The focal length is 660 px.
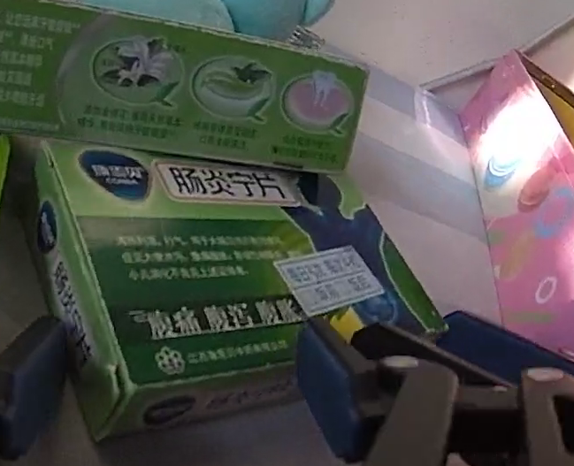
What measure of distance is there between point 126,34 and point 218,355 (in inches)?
3.66

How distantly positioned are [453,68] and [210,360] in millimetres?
421

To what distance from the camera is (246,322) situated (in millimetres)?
158

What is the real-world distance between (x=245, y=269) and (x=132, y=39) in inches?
2.83

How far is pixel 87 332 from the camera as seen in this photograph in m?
0.140

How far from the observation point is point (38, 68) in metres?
0.166

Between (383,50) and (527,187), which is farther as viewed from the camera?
(383,50)

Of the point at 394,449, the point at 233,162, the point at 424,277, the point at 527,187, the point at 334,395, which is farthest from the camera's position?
the point at 527,187

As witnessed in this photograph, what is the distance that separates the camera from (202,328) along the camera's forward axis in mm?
149

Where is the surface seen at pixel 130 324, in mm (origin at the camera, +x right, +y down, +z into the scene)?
(-33, 20, 139)

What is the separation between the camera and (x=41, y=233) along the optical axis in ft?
0.534

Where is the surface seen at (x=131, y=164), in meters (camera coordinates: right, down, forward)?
(-0.043, -0.019, 0.180)

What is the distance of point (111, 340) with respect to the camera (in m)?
0.134

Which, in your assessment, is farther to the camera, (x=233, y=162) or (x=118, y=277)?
(x=233, y=162)

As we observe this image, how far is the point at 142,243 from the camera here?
15.7cm

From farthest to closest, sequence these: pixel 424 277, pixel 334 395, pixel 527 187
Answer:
pixel 527 187
pixel 424 277
pixel 334 395

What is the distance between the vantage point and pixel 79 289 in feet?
0.471

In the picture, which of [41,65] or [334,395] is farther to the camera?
[41,65]

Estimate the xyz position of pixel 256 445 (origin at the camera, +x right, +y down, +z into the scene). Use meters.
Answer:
(-0.007, 0.058, 0.175)

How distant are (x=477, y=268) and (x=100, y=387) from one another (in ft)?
0.759

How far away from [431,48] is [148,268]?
15.46 inches

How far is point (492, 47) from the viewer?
0.497 m

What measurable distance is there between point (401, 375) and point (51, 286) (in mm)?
90
